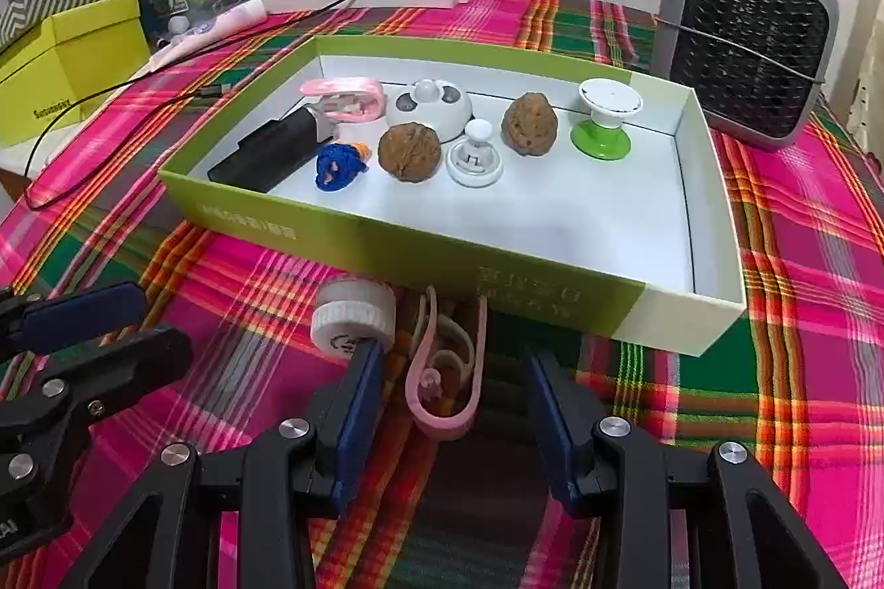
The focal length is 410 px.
[request] If the image is covered over from the bottom upward, is the white knob hidden before the white cap at pixel (353, 316)? Return JSON.
[reply] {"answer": "no"}
[request] A person stands in front of the camera, facing it. Which of their hands, right or left, is nearer to the grey heater? Return JSON.
[reply] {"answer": "left"}
[request] Starting at the camera, which would the arm touch after the longer straight move, the pink earhook or the pink clip? Return JSON.
[reply] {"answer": "the pink clip"}
[request] To narrow the gap between the grey heater and the white knob by nudging only the white knob, which side of the white knob do you touch, left or right, in the camera's view? Return JSON.
[reply] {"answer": "left"}
[request] If you crop this photo from the bottom edge upward, is the pink clip the last of the two to be cut away, compared with the pink earhook? Return JSON.
[reply] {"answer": "yes"}
